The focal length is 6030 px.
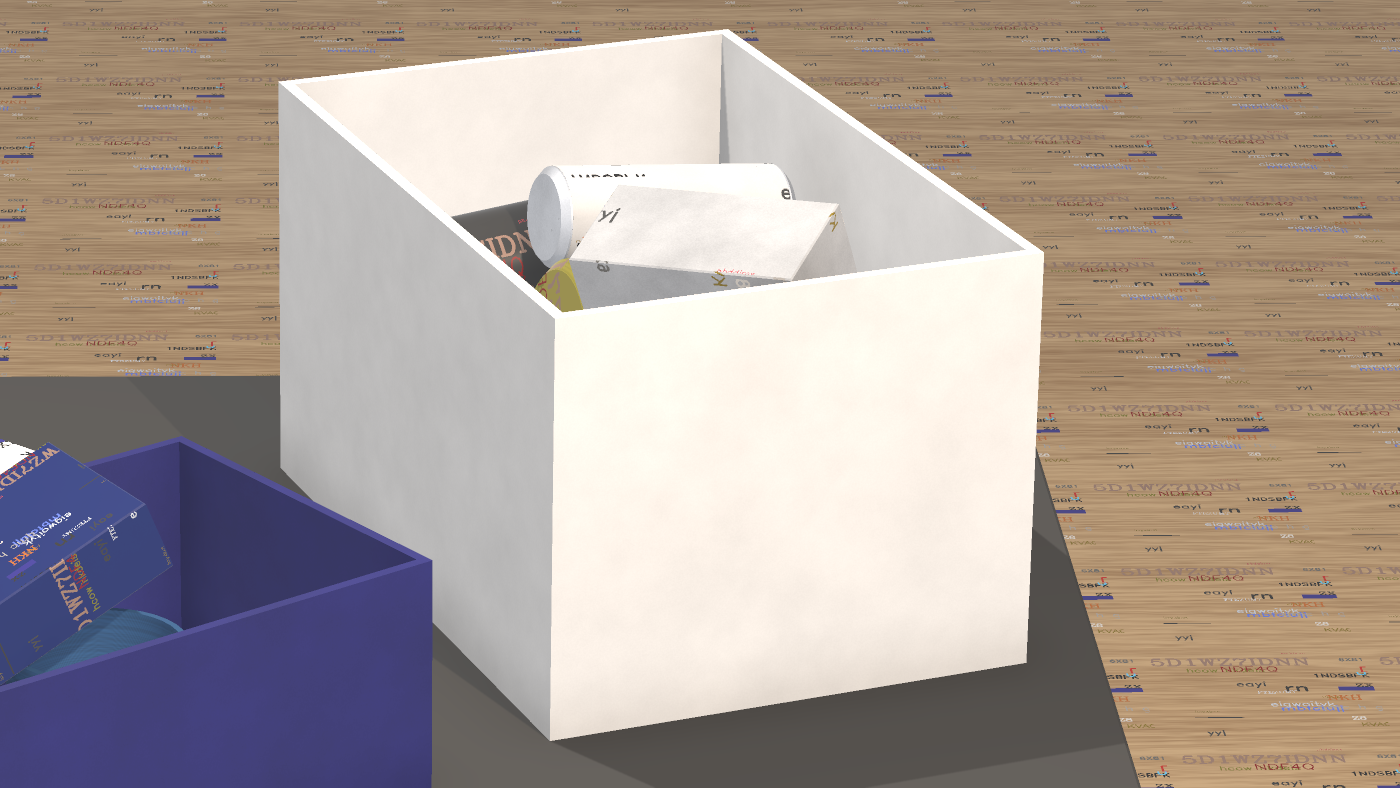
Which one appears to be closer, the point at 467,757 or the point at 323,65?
the point at 467,757

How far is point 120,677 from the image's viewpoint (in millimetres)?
2733

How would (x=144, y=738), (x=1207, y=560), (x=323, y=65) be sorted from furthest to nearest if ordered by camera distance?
(x=323, y=65), (x=1207, y=560), (x=144, y=738)

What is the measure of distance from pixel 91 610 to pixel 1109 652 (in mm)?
1898

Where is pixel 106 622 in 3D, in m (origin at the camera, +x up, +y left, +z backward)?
(-0.108, 0.281, -2.852)

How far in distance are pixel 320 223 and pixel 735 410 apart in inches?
13.05

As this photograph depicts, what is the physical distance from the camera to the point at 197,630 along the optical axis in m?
2.758

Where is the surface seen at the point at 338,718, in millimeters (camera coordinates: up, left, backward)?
(-152, 170, -2830)

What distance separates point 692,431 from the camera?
2913mm

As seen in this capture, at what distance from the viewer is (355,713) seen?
9.304 ft

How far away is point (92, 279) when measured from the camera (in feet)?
17.427

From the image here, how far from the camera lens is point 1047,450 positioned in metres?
4.979

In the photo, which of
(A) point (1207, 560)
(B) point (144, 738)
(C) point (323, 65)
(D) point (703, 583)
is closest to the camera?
(B) point (144, 738)

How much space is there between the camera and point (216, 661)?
9.084ft

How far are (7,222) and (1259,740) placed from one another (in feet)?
4.907

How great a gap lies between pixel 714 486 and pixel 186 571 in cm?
27.4

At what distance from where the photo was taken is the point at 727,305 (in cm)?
289.6

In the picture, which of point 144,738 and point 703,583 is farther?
point 703,583

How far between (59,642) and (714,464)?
13.44 inches

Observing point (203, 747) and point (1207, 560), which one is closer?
point (203, 747)

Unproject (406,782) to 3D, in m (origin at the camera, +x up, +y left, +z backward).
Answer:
(-0.185, 0.140, -2.871)

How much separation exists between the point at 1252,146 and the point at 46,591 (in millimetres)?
3067

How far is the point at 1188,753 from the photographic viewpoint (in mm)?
4426
